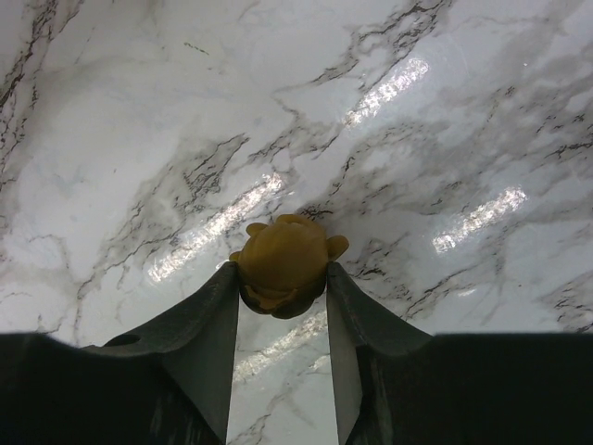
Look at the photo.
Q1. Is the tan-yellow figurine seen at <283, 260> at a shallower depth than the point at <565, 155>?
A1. Yep.

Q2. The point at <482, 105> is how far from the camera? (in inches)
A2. 6.1 in.

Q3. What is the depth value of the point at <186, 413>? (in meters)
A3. 0.072 m.

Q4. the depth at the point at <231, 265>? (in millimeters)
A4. 141 mm.

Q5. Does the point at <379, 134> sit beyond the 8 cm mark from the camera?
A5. Yep.

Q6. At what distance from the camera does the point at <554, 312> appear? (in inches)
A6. 6.4 in.

